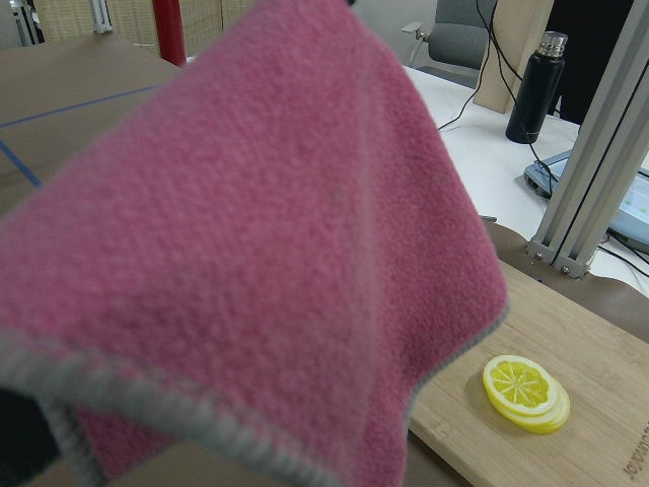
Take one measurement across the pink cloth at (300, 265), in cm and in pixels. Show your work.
Real span ≈ 13.1 cm
Edge pixels: (73, 457), (443, 146)
Span in the image = √((443 - 73)² + (457 - 146)²) = 483 px
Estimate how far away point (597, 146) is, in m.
0.47
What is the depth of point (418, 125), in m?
0.14
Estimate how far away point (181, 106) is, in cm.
10.4
